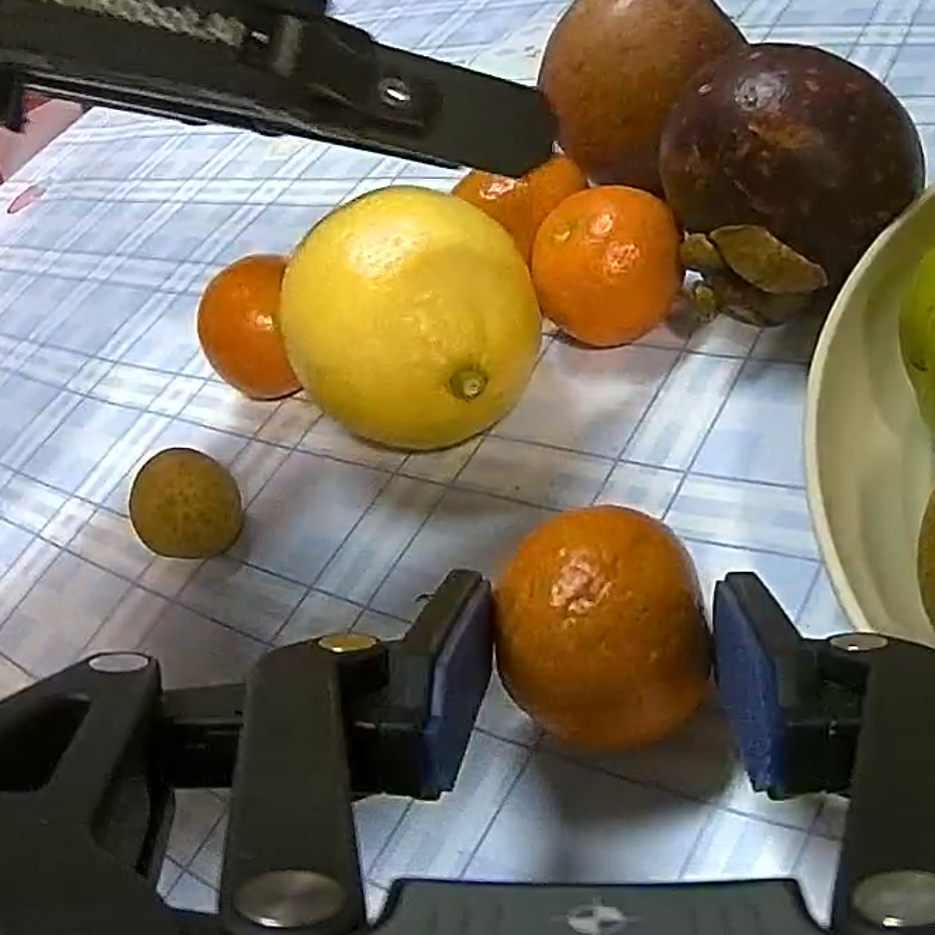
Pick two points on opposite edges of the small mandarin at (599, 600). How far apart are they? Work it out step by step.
True size ≈ 3.4 cm
Endpoints: (594, 505), (609, 751)
Size in pixels = √((609 − 594)² + (751 − 505)²) = 246 px
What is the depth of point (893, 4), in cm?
35.2
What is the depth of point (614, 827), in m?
0.156
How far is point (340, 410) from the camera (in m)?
0.207
